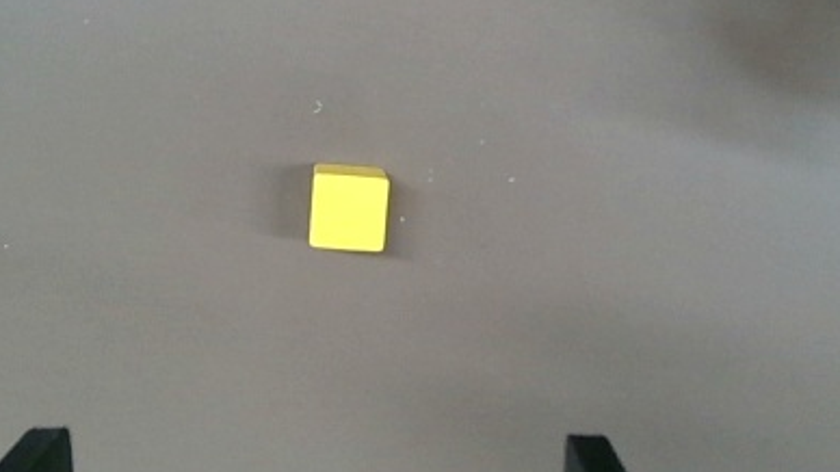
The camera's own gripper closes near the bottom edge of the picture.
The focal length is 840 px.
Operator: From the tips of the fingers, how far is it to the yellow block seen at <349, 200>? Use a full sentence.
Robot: Distance from the claw tips to the yellow block seen at <349, 200> is estimated at 38.7 cm.
